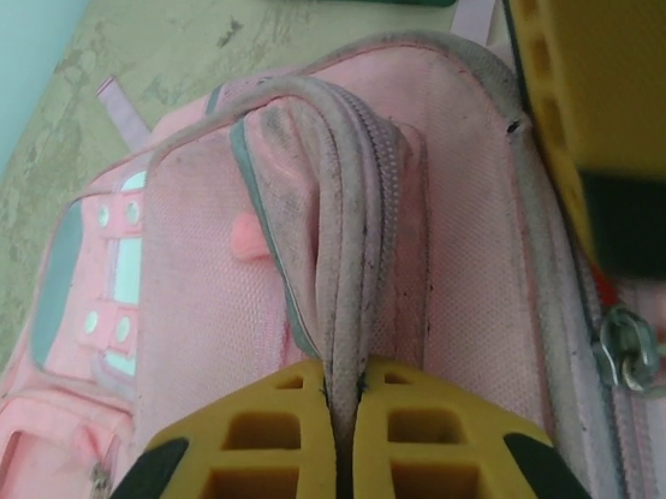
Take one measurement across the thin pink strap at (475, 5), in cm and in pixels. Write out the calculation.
True size: about 2.6 cm
Opposite edges: (458, 1), (493, 10)
Apparent size = sqrt((493 - 458)^2 + (10 - 1)^2) = 36 px
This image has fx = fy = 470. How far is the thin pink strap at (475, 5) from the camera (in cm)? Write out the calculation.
Distance from the camera = focal length * true size / apparent size = 470 * 2.6 / 36 = 33.9 cm
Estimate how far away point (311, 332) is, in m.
0.090
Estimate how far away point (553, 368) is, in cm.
7.6
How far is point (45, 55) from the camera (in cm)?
59.4
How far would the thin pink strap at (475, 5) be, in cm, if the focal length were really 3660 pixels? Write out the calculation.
Distance from the camera = focal length * true size / apparent size = 3660 * 2.6 / 36 = 264.3 cm
